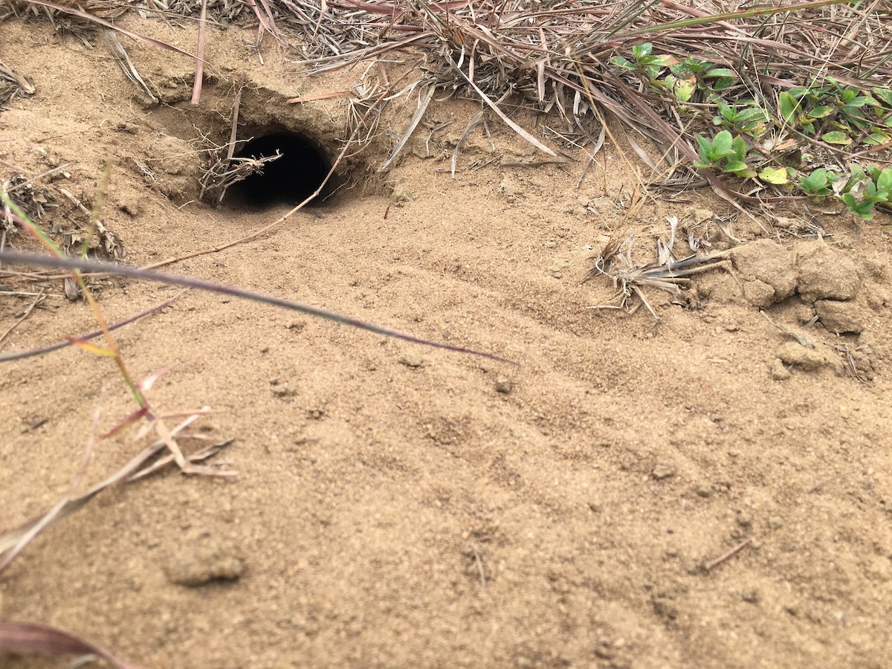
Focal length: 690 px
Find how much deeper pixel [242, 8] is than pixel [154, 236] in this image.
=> 8.2 centimeters.
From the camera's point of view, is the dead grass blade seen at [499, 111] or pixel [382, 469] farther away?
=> The farther one is the dead grass blade seen at [499, 111].
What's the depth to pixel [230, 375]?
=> About 24.2 centimeters.
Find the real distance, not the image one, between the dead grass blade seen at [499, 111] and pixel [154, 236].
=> ~18.1 centimeters
